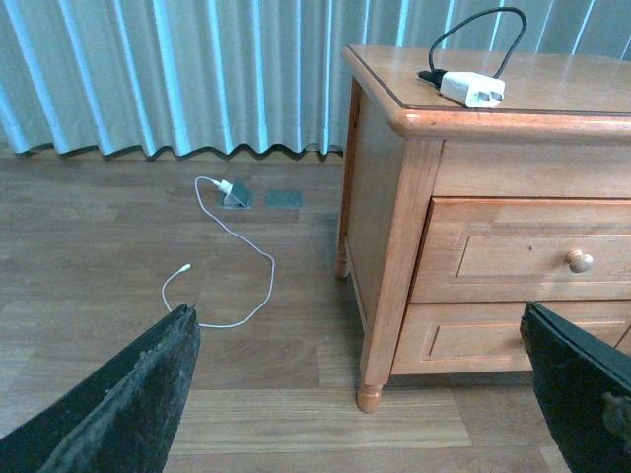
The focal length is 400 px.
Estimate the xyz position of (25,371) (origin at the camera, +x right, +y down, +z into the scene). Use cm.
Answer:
(-54.2, 24.2, 72.8)

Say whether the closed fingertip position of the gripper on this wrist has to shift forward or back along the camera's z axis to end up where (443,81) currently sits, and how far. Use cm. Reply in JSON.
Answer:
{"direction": "forward", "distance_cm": 28.3}

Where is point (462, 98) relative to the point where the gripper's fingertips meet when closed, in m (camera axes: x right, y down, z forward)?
(0.127, -0.154, 0.258)

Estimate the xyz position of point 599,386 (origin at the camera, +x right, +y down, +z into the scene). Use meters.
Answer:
(0.054, 0.027, 0.074)

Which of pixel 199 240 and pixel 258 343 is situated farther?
pixel 199 240

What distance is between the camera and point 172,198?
1.306m

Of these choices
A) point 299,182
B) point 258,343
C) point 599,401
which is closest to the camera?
point 599,401

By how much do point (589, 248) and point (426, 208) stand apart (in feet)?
0.737

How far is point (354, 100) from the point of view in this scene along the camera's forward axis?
692 millimetres

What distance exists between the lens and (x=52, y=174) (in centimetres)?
143.3

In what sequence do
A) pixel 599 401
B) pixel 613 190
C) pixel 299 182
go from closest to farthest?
pixel 599 401 → pixel 613 190 → pixel 299 182

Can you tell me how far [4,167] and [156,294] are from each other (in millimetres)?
1066

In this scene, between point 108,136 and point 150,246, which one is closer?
point 150,246

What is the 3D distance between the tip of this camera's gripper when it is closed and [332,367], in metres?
0.679

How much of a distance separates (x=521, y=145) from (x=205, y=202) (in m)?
1.059

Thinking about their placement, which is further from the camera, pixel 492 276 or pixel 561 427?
pixel 492 276

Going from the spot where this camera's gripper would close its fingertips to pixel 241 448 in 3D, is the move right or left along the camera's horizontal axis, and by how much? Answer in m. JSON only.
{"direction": "left", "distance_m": 0.125}

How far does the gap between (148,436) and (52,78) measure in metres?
1.683

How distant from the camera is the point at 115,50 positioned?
1332mm

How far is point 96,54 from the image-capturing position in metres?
1.334

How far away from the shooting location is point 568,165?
0.407 meters

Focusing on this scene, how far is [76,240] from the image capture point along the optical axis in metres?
1.079

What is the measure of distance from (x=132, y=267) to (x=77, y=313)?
175 mm

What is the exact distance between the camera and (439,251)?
1.505 feet

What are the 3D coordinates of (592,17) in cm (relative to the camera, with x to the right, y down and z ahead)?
(93.9, -76.2, 132.4)

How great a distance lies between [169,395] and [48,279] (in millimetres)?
1053

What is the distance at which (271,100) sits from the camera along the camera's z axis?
1504 millimetres
